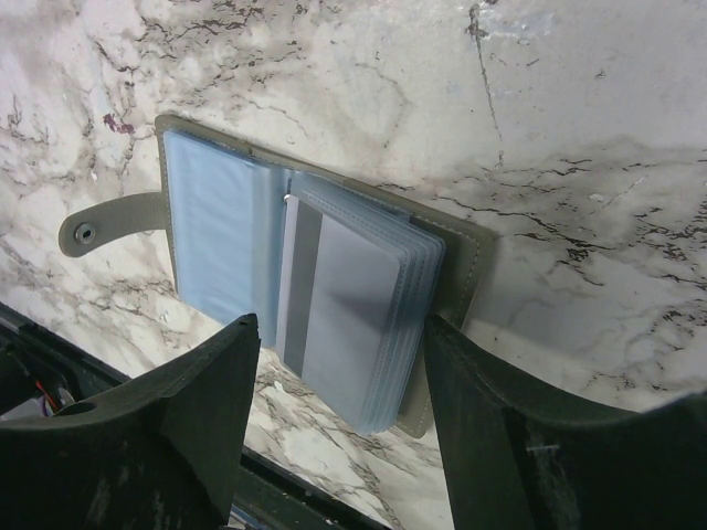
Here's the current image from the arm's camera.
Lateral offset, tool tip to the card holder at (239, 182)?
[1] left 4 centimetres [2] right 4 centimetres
1
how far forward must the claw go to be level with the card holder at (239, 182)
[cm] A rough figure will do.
6 centimetres
